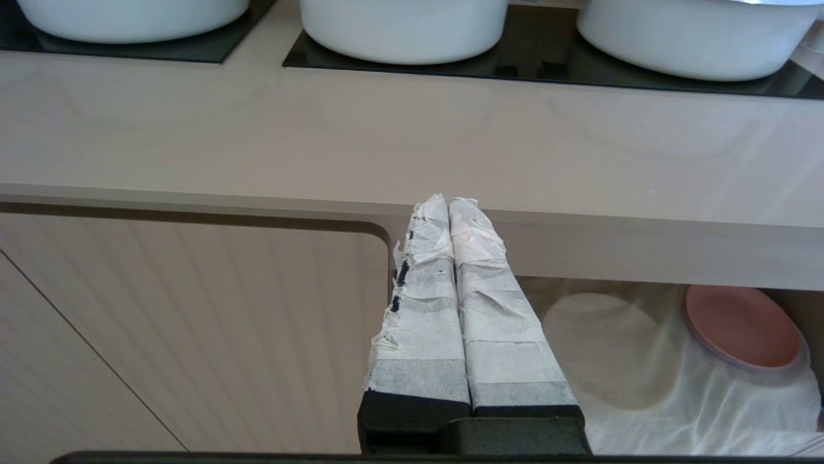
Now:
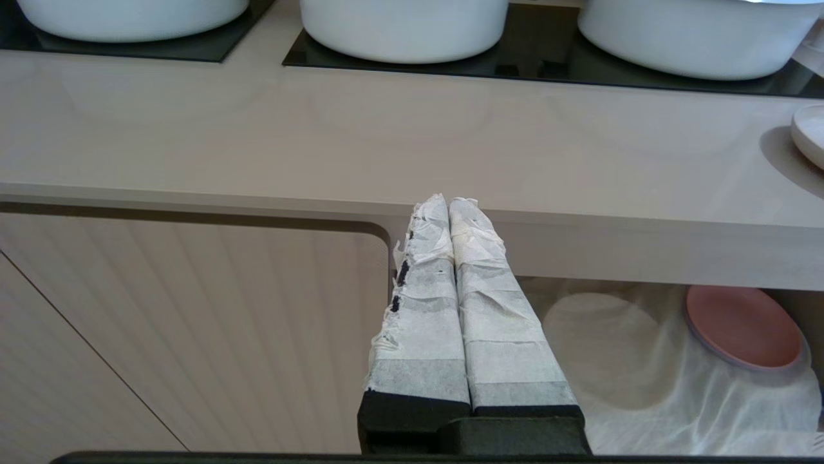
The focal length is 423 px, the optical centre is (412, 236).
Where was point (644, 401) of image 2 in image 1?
[643, 401]
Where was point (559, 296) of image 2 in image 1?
[558, 297]
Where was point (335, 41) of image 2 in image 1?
[335, 42]
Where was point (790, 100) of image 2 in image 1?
[789, 101]
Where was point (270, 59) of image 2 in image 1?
[270, 60]
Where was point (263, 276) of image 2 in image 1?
[264, 276]
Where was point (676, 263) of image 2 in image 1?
[675, 263]
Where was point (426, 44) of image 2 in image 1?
[426, 45]
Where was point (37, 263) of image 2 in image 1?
[38, 264]
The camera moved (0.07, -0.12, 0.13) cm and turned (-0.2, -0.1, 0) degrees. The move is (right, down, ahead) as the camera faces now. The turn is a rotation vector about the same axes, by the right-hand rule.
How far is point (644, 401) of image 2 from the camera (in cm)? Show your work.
Match in image 1: (643, 401)
Lens distortion: small
Corrected for the turn = (643, 401) rotated by (0.2, 0.1, 0) degrees = (644, 399)
Shift in y = 399 − 401 = -2 px, too small to triangulate
Depth by eye ≈ 71.2 cm
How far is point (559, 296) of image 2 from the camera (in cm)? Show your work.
Match in image 1: (558, 297)
Lens distortion: small
Corrected for the turn = (558, 297) rotated by (0.2, 0.1, 0) degrees = (559, 296)
Shift in x = 559 − 559 = 0 px, too small to triangulate
Depth by eye ≈ 87.1 cm
